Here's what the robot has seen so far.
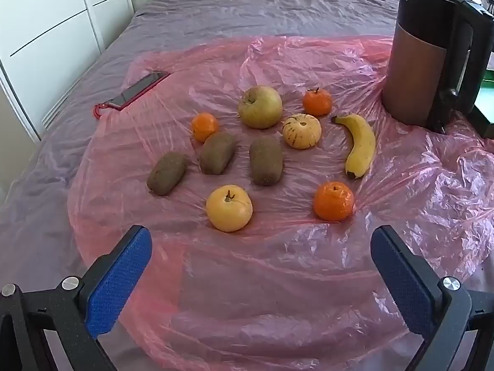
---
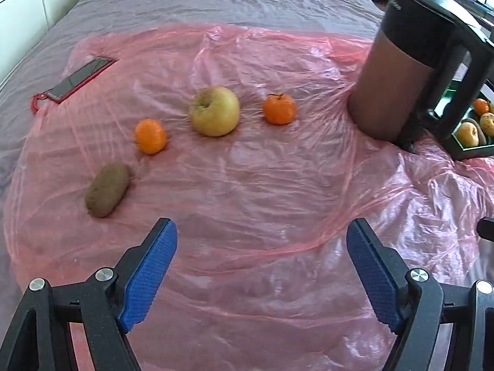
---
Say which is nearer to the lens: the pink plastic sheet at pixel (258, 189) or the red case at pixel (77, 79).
Pretty sure it's the pink plastic sheet.
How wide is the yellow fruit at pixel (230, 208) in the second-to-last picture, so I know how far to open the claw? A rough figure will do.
Around 5 centimetres across.
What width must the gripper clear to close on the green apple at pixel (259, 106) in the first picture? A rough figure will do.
It measures about 7 centimetres.
